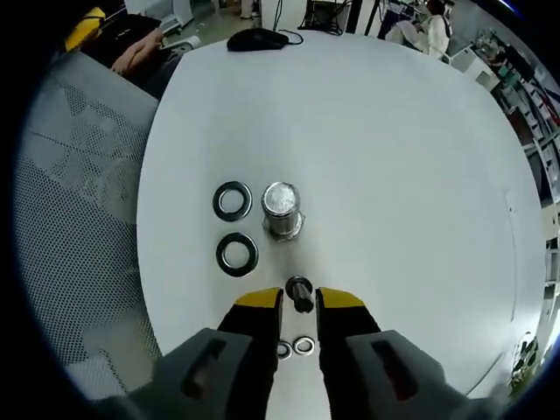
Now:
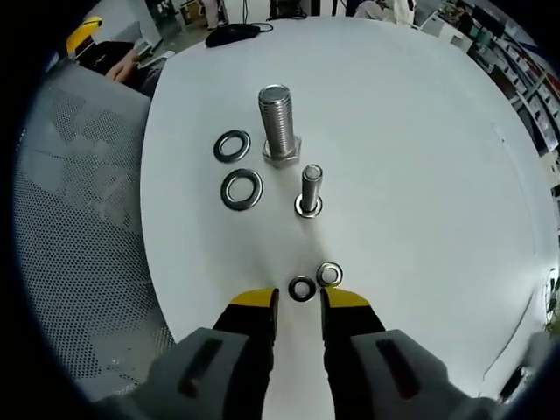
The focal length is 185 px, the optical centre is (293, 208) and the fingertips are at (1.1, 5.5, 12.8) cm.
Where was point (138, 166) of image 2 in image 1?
[140, 159]
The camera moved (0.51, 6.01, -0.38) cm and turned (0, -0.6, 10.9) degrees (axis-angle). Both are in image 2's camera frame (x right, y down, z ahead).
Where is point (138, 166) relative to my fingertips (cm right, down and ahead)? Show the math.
Match in image 1: (140, 159)
Lens distortion: too large to triangulate
Depth by eye ≈ 18.4 cm
Right of the camera ≈ -21.5 cm
Down from the camera ≈ -5.8 cm
From the fingertips = (right, down, depth) − fingertips = (-21.5, -5.8, 18.4) − (1.1, 5.5, 12.8) = (-22.6, -11.3, 5.6) cm
If I closed now, would that point be between the fingertips? no
